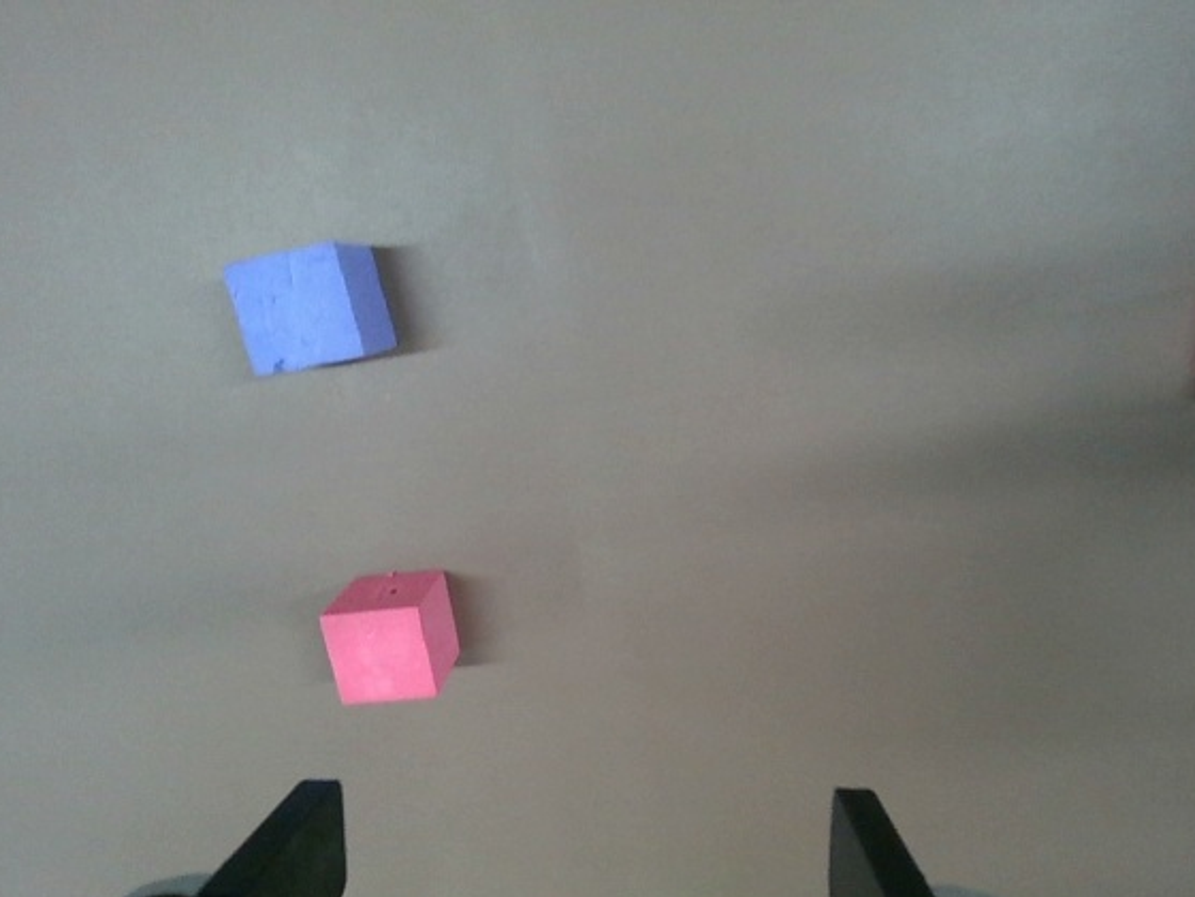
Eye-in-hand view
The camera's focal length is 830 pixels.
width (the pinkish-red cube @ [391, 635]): 8.4 centimeters
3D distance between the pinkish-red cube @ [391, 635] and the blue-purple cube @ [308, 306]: 18.9 centimeters
